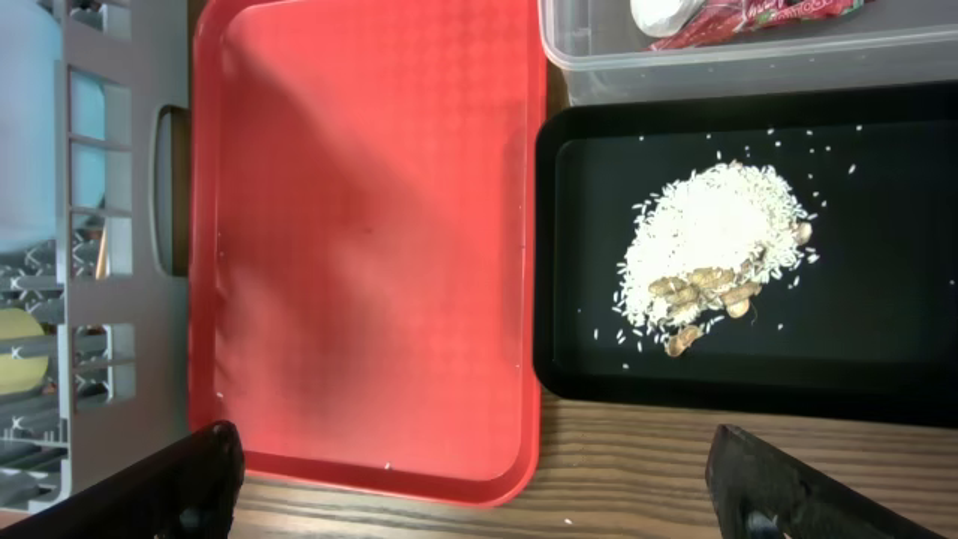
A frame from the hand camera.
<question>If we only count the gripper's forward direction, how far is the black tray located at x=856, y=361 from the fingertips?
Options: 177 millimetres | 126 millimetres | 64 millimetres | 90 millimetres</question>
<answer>177 millimetres</answer>
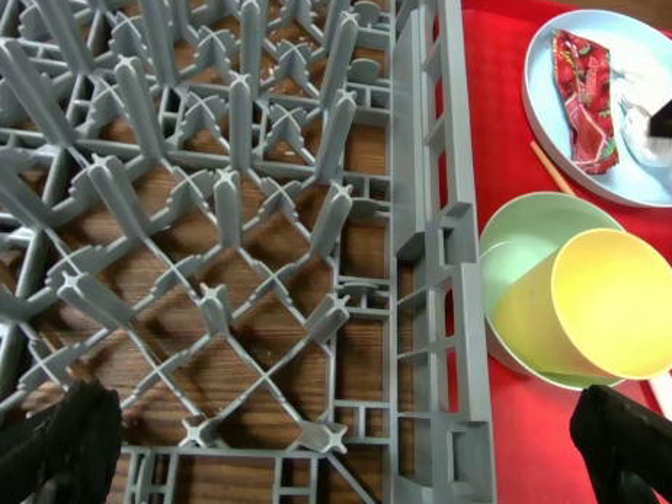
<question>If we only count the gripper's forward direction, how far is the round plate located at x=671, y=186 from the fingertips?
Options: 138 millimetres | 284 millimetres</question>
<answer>284 millimetres</answer>
